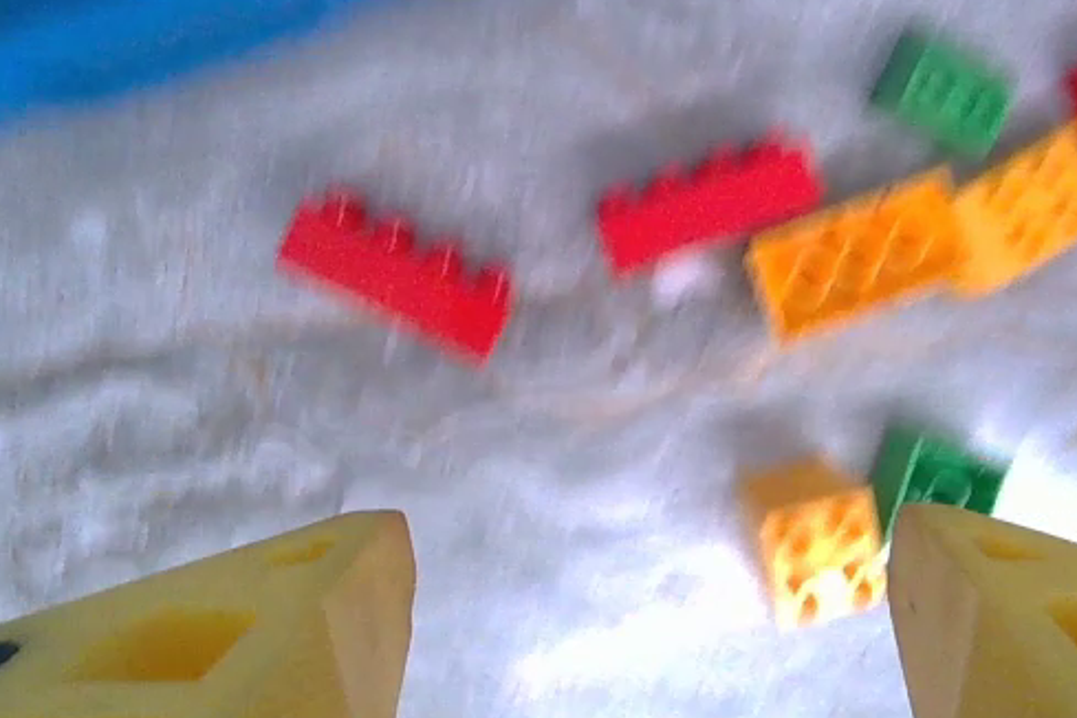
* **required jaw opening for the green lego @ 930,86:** 2.5 centimeters
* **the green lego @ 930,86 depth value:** 25.0 centimeters
